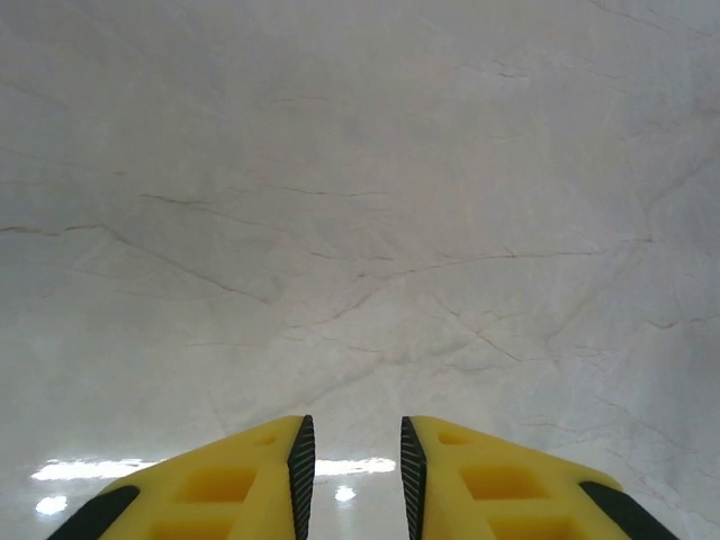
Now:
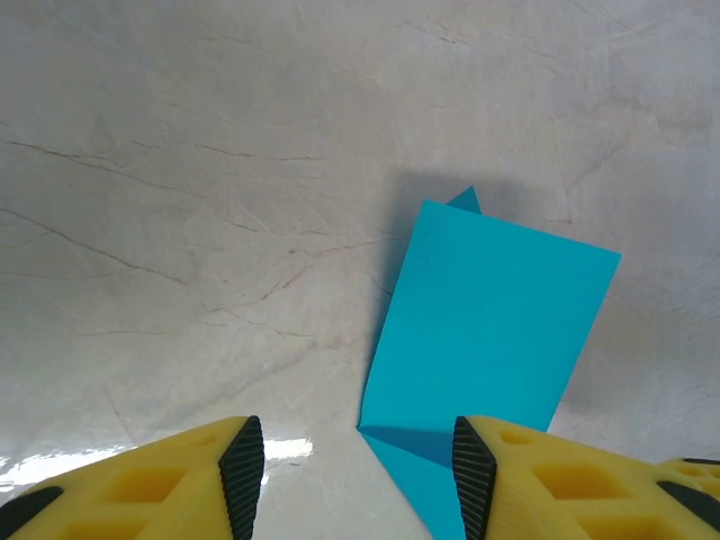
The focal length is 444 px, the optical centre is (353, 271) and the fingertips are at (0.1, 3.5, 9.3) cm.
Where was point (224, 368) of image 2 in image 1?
[302, 377]
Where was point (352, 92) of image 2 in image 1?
[414, 131]
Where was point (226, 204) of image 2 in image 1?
[304, 235]
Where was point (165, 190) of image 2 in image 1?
[254, 226]
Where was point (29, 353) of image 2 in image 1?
[152, 359]
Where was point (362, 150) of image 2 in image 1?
[425, 182]
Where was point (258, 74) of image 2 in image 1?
[328, 124]
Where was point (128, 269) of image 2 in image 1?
[226, 292]
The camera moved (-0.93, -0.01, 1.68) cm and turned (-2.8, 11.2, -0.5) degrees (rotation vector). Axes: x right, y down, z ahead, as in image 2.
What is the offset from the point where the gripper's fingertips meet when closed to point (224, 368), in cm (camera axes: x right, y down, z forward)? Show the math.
In image 1: (302, 377)
Lens distortion: small, but the parallax is too slight for a reliable depth
Estimated depth: about 14.7 cm
Right of the camera = (x - centre x) * depth / focal length = (224 - 353) * 14.7 / 444 = -4.3 cm
Down from the camera = (y - centre y) * depth / focal length = (368 - 271) * 14.7 / 444 = 3.2 cm
From the fingertips = (right, down, depth) - fingertips = (-4.3, 3.2, 14.7) - (0.1, 3.5, 9.3) = (-4.4, -0.3, 5.4) cm
Between the fingers? no
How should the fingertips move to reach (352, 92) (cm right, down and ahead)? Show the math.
In image 1: (414, 131)
Lens distortion: small
Without the rotation = (414, 131) rotated by (2.8, -11.2, 0.5) degrees = (328, 108)
Shift in x = 328 - 352 = -24 px
Pixels from centre = 328 - 353 = -25 px
Depth = (focal length * move right - pixels from centre * move ahead) / shift = (444 * (-0.93) - (-25) * 1.68) / (-24) = (-412.92 - (-42)) / (-24) = -370.92 / (-24) = 15.5 cm
Right of the camera = (x - centre x) * depth / focal length = (352 - 353) * 15.5 / 444 = 0.0 cm
Down from the camera = (y - centre y) * depth / focal length = (92 - 271) * 15.5 / 444 = -6.2 cm
From the fingertips = (right, down, depth) - fingertips = (0.0, -6.2, 15.5) - (0.1, 3.5, 9.3) = (-0.1, -9.7, 6.2) cm
Between the fingers? no
